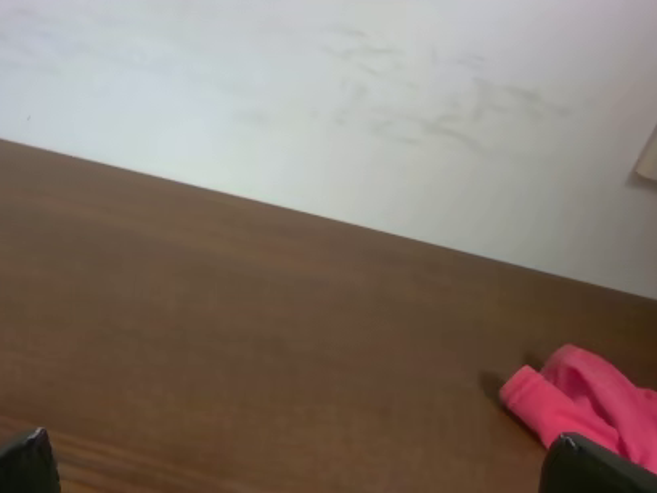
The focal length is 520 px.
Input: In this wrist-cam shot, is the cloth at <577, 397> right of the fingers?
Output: Yep.
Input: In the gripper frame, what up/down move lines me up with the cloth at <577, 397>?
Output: 17.9 cm down.
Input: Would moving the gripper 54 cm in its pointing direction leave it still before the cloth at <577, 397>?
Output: Nope.
